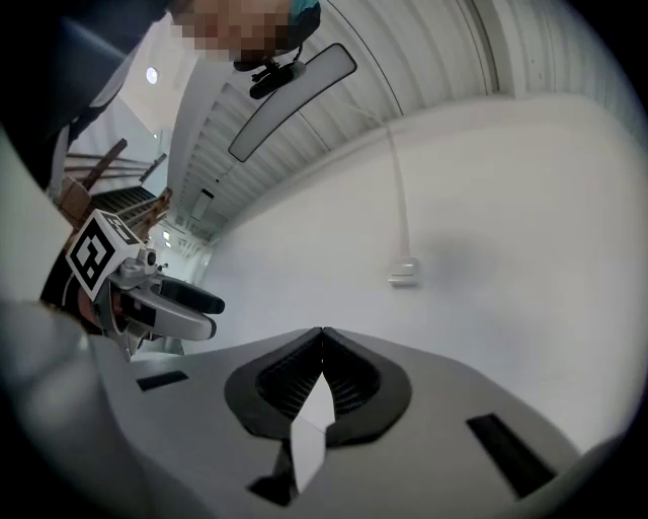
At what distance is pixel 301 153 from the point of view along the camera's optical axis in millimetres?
1384

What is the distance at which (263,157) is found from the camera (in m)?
1.48

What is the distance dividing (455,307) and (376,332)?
0.768 ft

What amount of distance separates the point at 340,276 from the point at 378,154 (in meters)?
0.76

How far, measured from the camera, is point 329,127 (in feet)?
3.59

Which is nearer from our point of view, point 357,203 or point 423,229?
point 423,229

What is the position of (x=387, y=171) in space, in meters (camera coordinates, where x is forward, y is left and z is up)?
(0.688, -0.323, 0.422)

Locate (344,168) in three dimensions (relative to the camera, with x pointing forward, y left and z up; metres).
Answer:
(0.945, -0.144, 0.580)

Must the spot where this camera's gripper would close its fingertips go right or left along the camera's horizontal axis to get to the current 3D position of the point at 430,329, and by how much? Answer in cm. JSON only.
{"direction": "right", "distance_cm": 29.2}

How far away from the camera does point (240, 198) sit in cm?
222.0

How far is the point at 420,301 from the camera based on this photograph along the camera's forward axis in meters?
0.39

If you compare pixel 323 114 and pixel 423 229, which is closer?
pixel 423 229

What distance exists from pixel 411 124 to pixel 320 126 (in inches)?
29.39

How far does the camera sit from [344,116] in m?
0.98

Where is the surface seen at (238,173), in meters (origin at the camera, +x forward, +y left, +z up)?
(1.738, 1.117, 1.075)

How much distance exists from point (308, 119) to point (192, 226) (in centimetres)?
386.2

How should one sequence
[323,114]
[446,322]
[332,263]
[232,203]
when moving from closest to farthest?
[446,322]
[332,263]
[323,114]
[232,203]

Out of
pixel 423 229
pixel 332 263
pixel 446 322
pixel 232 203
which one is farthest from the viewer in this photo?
pixel 232 203

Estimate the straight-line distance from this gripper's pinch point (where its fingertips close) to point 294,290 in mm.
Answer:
640

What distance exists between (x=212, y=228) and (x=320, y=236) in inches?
131.97

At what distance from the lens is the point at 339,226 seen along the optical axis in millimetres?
722

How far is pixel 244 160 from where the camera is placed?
45.02 inches

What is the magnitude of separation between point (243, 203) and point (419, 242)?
2642 mm

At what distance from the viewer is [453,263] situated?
1.204 feet

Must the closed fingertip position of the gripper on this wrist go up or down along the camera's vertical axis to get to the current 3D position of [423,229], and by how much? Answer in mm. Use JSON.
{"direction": "up", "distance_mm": 141}

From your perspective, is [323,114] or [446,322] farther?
[323,114]

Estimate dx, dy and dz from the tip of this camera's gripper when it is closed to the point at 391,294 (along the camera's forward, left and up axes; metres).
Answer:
(0.340, -0.218, -0.068)
